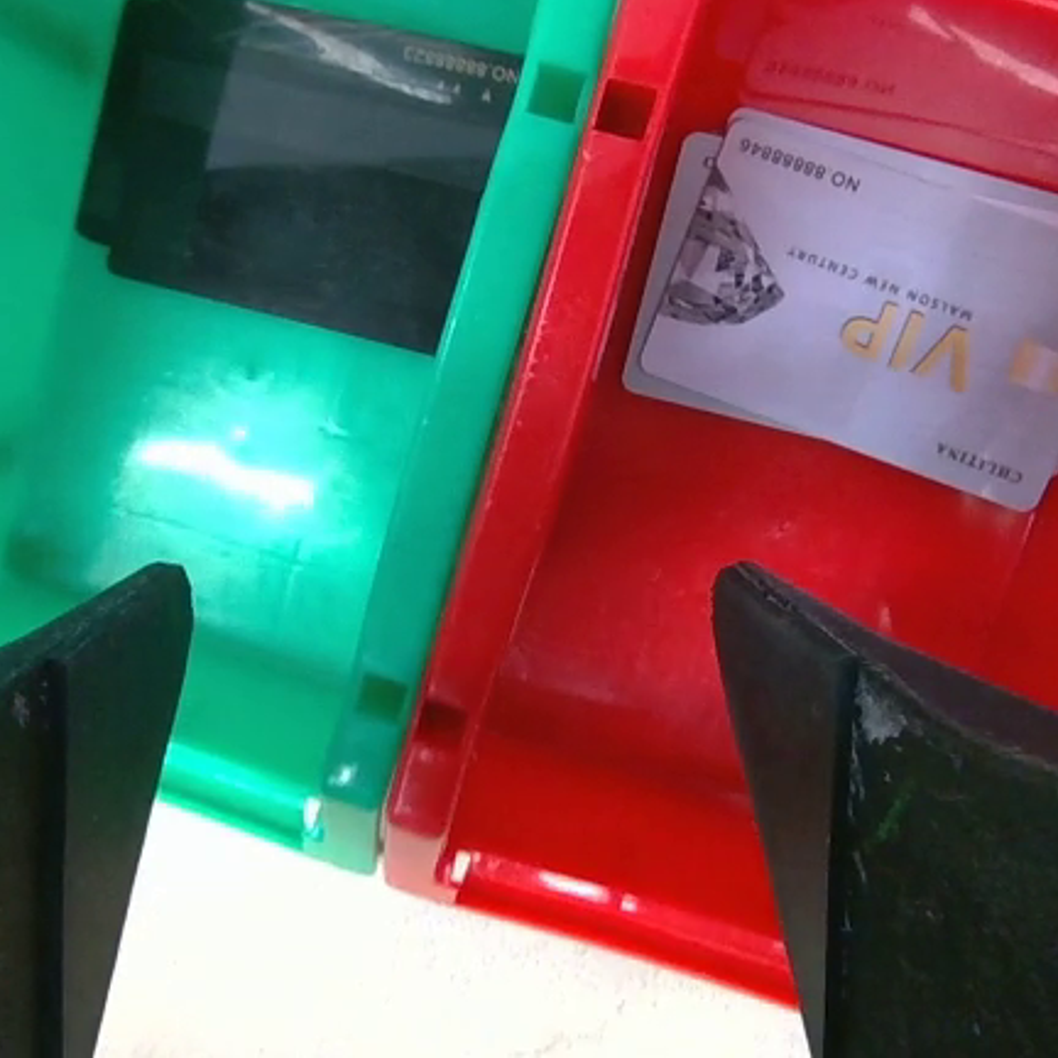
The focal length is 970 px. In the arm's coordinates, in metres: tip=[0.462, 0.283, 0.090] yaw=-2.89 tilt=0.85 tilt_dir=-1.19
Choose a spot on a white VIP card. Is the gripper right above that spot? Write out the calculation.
White VIP card: pixel (922, 322)
Where the gripper would land: (449, 585)
Offset right in the picture ≈ 0.088 m
Offset up in the picture ≈ 0.046 m
Picture right, in the arm's axes = (cos(yaw), sin(yaw)) = (cos(-2.89), sin(-2.89)) = (-0.969, -0.249)
Picture up, in the arm's axes = (-sin(yaw), cos(yaw)) = (0.249, -0.969)
Move = offset right × picture right + offset up × picture up = 0.088 × (-0.969, -0.249) + 0.046 × (0.249, -0.969) = (-0.074, -0.066) m
Target = tip + move = (0.462, 0.283) + (-0.074, -0.066) = (0.388, 0.217) m
Length of the move = √((-0.074)² + (-0.066)²) = 0.099 m
Lined up (within 0.02 m)? 0.099 ≥ 0.02, so no
